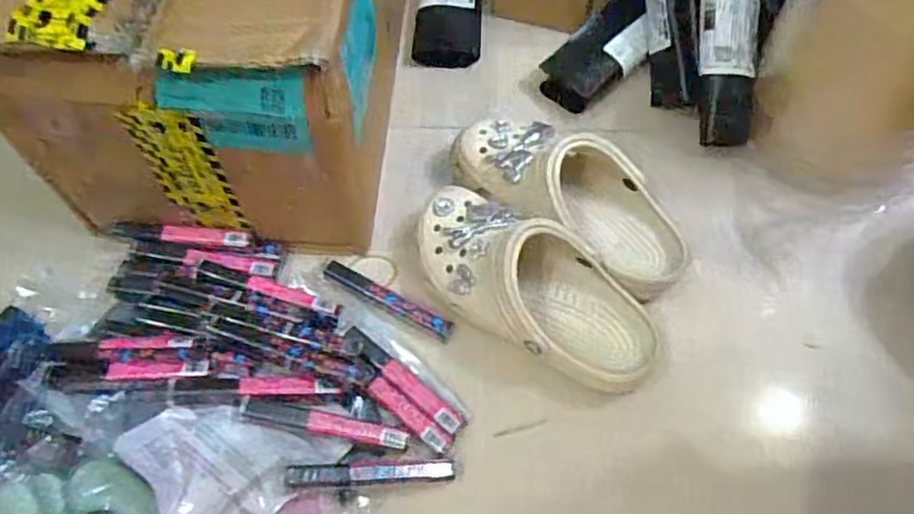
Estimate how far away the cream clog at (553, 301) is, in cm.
55.1
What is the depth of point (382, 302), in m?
0.567
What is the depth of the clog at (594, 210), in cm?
59.5
